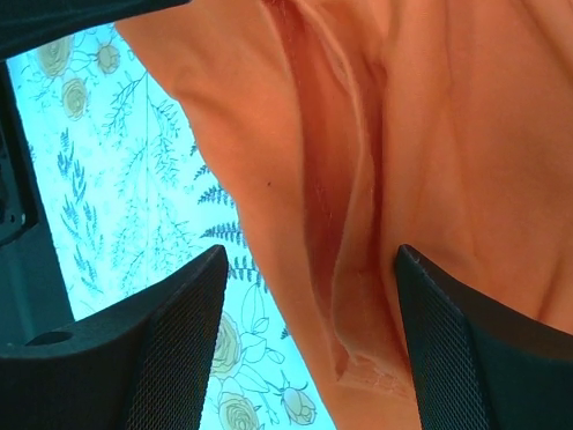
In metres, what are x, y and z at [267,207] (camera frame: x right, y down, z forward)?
(-0.008, -0.003, 0.196)

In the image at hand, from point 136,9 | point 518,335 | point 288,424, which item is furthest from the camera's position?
point 288,424

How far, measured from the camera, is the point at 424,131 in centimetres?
14.9

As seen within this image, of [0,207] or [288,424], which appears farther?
[0,207]

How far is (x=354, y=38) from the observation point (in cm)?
16.2

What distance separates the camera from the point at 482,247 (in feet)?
0.519

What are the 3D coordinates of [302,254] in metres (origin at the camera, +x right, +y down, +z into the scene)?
(0.007, 0.017, 0.191)

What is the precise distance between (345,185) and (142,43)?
5.02 inches

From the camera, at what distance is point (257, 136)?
0.201 metres

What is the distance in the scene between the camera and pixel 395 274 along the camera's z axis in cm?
15.7

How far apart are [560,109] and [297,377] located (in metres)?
0.158

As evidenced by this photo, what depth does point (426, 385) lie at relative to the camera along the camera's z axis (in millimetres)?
108

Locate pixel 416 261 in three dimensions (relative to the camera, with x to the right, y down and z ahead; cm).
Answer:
(3.6, 1.3, 12.5)

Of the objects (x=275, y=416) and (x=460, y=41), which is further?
(x=275, y=416)

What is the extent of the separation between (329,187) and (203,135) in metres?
0.069

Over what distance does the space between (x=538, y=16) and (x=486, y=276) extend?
0.089 m

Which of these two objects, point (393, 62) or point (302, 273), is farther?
point (302, 273)

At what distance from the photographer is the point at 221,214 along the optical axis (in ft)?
0.762

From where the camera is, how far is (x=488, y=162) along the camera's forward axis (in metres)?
0.155

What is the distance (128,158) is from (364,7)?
0.544 feet

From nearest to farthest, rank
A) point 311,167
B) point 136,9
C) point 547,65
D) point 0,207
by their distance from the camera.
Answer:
point 136,9
point 547,65
point 311,167
point 0,207

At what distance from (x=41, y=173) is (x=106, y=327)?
0.274 meters

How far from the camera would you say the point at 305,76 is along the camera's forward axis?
0.171 m
